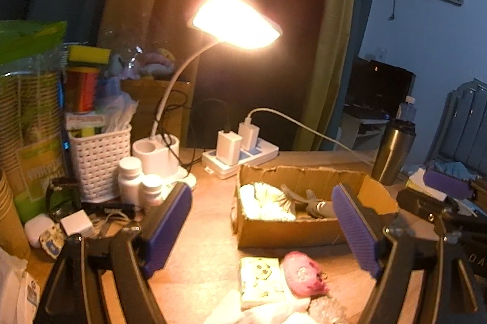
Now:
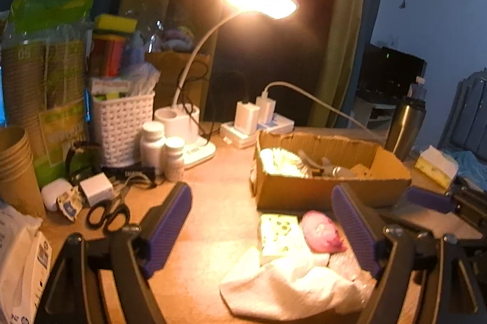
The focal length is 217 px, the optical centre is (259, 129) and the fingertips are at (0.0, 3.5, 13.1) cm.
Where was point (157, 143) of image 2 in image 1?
[134, 181]
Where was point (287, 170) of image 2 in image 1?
[269, 208]
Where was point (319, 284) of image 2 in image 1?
out of view
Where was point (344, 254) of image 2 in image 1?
[325, 298]
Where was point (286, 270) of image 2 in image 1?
[265, 318]
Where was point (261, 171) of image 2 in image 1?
[240, 213]
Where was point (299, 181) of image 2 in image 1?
[280, 223]
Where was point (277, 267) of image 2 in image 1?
[256, 315]
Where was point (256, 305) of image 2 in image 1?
out of view
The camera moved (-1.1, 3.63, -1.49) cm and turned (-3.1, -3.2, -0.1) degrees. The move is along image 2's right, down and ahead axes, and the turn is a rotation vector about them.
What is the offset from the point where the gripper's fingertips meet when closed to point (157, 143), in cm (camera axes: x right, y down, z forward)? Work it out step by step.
In image 1: (134, 181)
Lens distortion: too large to triangulate
Depth by eye ≈ 28.1 cm
Right of the camera ≈ -14.5 cm
Down from the camera ≈ 2.0 cm
Offset = (right, down, depth) - fingertips = (-14.5, 2.0, 28.1) - (0.0, 3.5, 13.1) = (-14.5, -1.5, 15.0) cm
Between the fingers? no
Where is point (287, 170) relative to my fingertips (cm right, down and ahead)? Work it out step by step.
In image 1: (269, 208)
Lens distortion: too large to triangulate
Depth by eye ≈ 31.7 cm
Right of the camera = (x - centre x) × depth / focal length = (287 - 259) × 31.7 / 217 = 4.1 cm
Down from the camera = (y - centre y) × depth / focal length = (170 - 129) × 31.7 / 217 = 6.0 cm
Offset = (right, down, depth) - fingertips = (4.1, 6.0, 31.7) - (0.0, 3.5, 13.1) = (4.1, 2.5, 18.6) cm
Between the fingers? no
